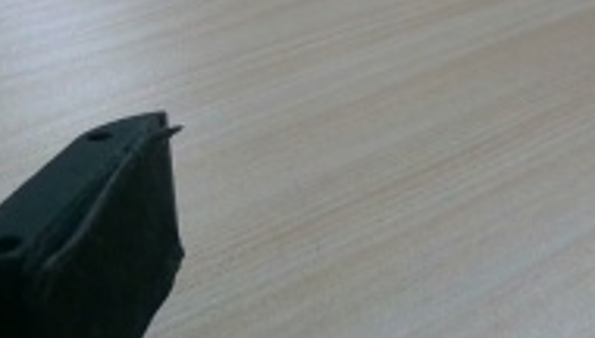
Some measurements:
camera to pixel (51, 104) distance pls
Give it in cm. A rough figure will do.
25

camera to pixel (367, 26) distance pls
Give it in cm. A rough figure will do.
28

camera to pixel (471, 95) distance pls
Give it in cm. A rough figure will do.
24

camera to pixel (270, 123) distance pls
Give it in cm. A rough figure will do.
24

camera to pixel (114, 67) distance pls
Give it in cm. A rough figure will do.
27

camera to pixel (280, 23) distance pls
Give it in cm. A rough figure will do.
28

